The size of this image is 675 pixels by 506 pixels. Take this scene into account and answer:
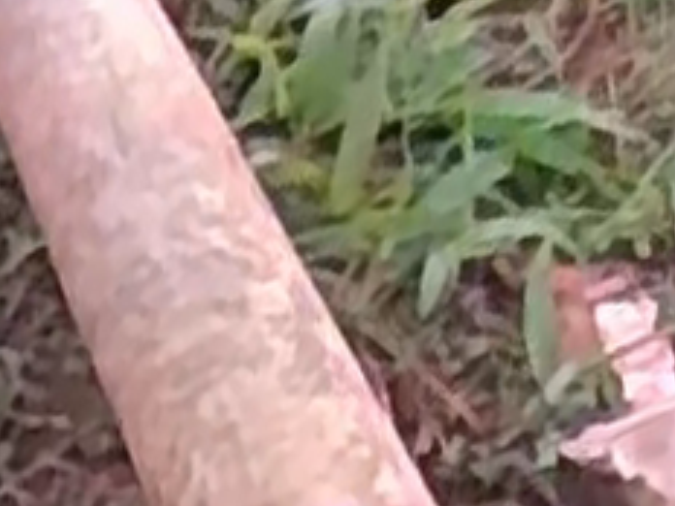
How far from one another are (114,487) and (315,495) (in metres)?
0.163

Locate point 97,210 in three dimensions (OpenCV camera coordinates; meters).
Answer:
(-0.076, -0.013, 0.704)

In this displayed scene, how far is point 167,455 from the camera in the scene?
617 millimetres

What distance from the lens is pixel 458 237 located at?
2.684 ft

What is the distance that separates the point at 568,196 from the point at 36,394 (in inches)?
8.68

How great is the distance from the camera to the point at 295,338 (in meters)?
0.637

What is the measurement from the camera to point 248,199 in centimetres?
70.1

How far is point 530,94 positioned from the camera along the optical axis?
2.921ft

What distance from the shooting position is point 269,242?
0.686 meters

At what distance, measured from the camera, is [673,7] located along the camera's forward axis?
3.109 feet

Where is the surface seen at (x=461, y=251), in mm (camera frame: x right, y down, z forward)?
(46, -1, 816)

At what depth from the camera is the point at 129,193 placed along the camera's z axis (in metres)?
0.710

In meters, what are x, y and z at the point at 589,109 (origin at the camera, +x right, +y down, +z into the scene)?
(0.101, -0.058, 0.889)

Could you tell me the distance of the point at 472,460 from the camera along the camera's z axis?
2.468ft

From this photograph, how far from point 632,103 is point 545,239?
0.101m

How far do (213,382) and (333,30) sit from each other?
0.309m

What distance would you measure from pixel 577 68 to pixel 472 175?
0.101 m
